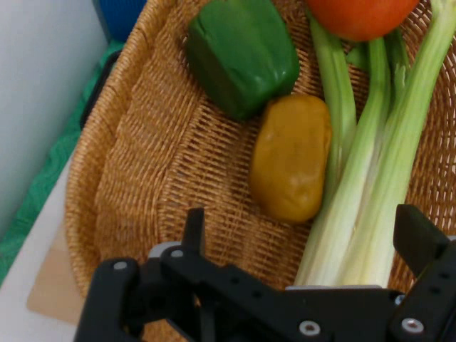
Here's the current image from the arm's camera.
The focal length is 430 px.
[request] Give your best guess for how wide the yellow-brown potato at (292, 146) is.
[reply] 4.9 centimetres
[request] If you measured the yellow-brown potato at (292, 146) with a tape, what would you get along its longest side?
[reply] 8.8 centimetres
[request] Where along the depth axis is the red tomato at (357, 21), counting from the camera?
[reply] 31.1 centimetres
